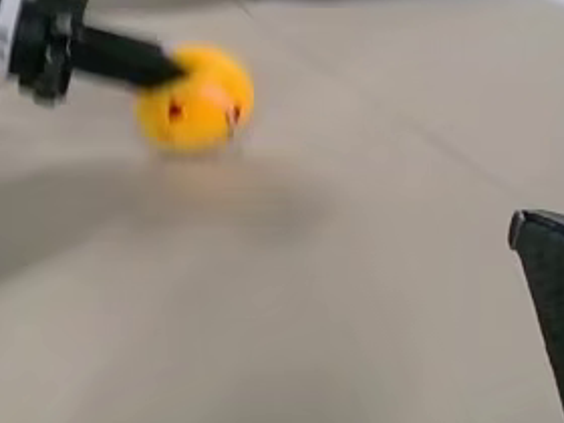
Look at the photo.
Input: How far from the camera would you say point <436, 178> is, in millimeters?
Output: 523
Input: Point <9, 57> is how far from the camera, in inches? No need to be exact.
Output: 17
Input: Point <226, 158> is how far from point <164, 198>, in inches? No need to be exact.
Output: 3
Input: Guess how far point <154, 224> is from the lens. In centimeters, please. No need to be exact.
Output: 44
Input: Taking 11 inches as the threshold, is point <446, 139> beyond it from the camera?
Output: yes
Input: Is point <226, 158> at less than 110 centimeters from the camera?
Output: yes
